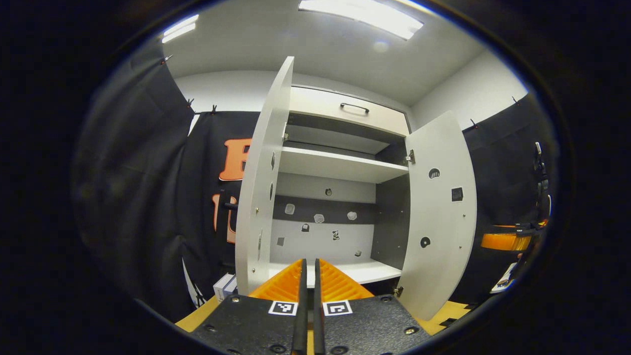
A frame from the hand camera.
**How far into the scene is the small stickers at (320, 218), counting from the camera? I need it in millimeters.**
About 695 millimeters

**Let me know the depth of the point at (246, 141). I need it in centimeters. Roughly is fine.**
About 90 centimeters

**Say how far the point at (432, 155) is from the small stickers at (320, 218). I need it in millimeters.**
About 539 millimeters

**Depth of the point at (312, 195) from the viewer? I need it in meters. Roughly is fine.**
About 0.72 meters

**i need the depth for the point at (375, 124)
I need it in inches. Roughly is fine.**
About 21 inches

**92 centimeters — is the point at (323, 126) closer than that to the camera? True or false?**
True

